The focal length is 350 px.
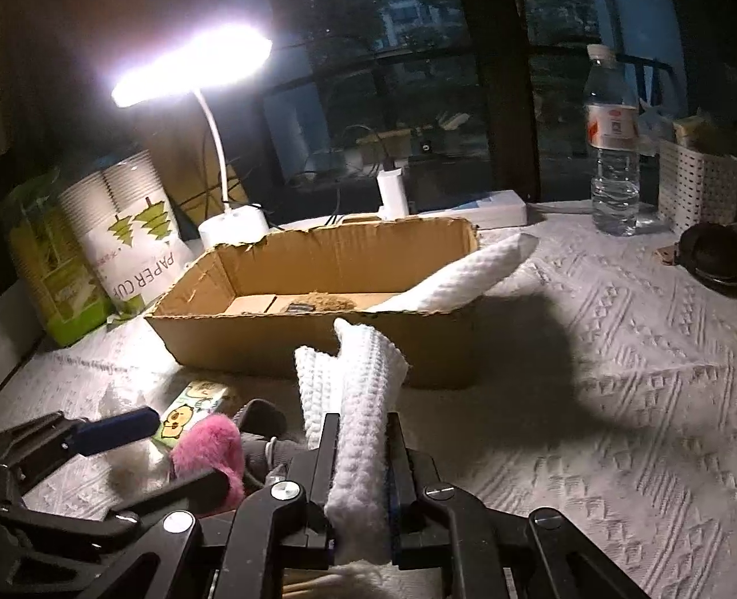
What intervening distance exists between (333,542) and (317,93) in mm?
588

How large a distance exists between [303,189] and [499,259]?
1.594 ft

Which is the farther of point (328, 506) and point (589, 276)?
point (589, 276)

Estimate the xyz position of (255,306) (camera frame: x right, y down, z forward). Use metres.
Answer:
(-0.116, 0.006, 0.350)

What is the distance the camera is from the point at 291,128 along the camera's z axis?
0.529 metres

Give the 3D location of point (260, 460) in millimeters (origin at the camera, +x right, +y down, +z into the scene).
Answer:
(-57, 85, 167)

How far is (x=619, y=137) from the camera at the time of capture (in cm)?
27.5

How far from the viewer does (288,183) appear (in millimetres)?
577

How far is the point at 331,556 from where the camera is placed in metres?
0.061

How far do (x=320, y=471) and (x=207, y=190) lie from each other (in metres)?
0.572

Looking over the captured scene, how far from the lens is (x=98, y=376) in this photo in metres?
0.310

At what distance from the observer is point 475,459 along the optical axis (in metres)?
0.169

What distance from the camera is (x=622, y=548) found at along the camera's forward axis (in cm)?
10.0

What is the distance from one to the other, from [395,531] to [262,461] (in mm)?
123

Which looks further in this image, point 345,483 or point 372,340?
point 372,340

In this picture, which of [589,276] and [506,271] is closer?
[506,271]

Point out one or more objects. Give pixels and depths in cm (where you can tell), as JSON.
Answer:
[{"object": "white basket", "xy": [702, 190]}, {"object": "desk lamp", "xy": [192, 71], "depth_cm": 25.2}, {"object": "cardboard box", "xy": [319, 345]}, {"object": "white waffle cloth", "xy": [358, 403], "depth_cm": 10.7}, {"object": "water bottle", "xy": [613, 145]}]

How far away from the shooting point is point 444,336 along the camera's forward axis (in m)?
0.186
